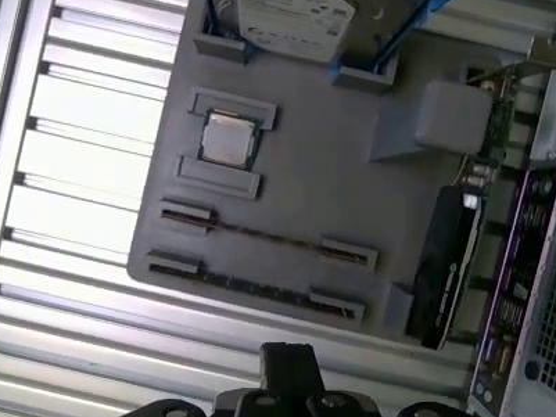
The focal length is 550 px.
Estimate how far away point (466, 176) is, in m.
0.313
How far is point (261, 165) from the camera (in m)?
0.369
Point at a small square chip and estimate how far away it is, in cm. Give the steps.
Pixel: (225, 140)
Opposite edges: (203, 134), (256, 146)
Size in pixels = sqrt((256 - 203)^2 + (146 - 134)^2) = 54 px
Actual size: about 3.6 cm
Distance from the camera = focal length * actual size / size in pixels = 550 * 3.6 / 54 = 36.7 cm
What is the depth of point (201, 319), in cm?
37.8
